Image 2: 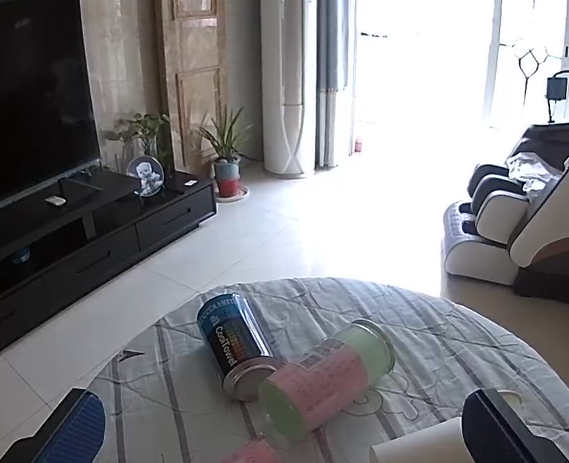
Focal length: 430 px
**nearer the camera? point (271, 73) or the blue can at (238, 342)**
the blue can at (238, 342)

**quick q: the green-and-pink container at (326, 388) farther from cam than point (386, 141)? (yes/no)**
no

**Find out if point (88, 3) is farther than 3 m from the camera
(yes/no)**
no

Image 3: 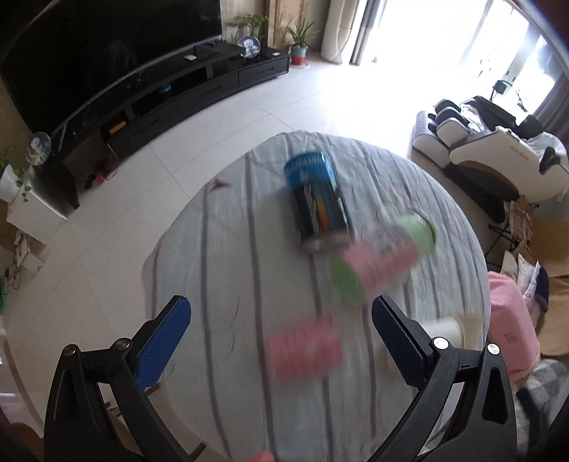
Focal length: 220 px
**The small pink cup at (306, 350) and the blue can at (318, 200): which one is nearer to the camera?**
the small pink cup

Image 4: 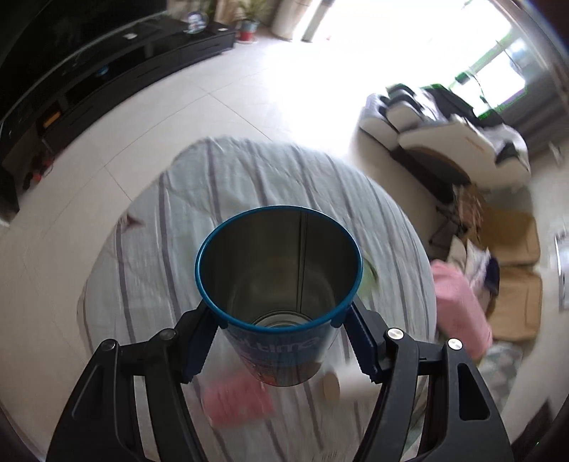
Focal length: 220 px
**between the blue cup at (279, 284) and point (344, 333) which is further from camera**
point (344, 333)

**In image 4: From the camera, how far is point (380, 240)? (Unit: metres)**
0.31 m

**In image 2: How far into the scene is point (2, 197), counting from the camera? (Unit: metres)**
1.48 m

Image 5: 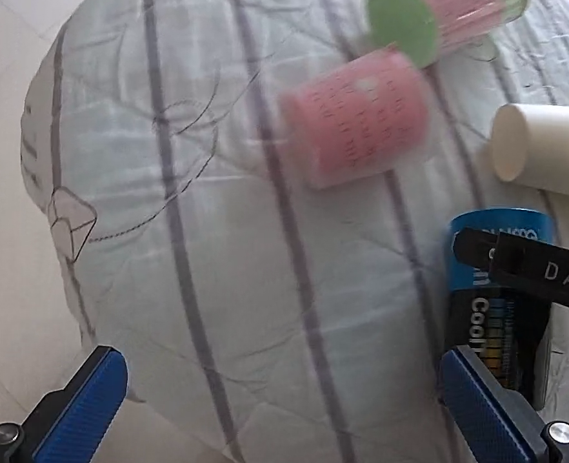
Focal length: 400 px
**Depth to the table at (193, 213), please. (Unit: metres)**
0.21 m

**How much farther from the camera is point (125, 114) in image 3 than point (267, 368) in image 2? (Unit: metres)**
0.50 m

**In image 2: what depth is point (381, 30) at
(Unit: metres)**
3.07 m

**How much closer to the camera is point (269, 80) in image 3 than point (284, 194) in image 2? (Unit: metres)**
1.09 m

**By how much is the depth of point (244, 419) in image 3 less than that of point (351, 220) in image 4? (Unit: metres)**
0.13 m

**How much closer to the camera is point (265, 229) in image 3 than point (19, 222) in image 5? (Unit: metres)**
0.59 m

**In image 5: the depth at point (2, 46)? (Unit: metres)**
0.93 m

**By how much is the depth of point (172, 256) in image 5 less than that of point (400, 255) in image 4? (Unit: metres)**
0.12 m

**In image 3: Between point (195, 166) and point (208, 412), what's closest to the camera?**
point (208, 412)

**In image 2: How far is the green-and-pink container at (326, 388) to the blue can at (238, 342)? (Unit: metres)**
0.10 m

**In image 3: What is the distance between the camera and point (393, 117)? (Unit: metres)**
1.50 m

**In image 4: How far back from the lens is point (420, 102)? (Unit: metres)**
1.17 m

